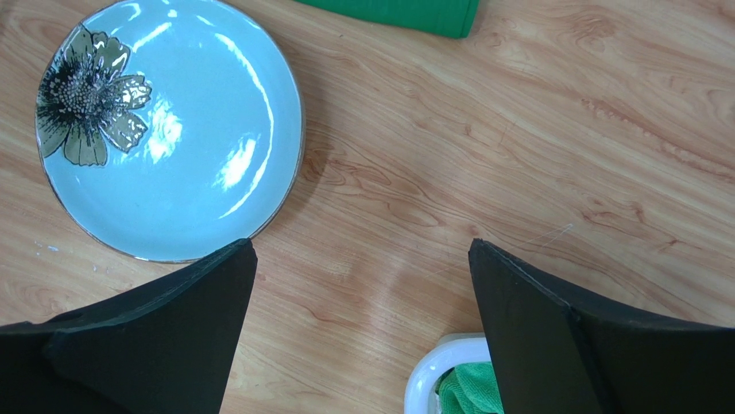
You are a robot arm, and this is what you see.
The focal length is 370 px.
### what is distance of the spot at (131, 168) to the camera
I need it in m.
0.284 m

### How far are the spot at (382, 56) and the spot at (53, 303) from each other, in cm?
34.8 cm

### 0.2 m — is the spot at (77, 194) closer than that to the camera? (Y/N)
N

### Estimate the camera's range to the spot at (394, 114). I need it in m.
0.304 m

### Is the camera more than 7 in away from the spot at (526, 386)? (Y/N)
N

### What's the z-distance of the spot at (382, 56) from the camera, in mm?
301 mm

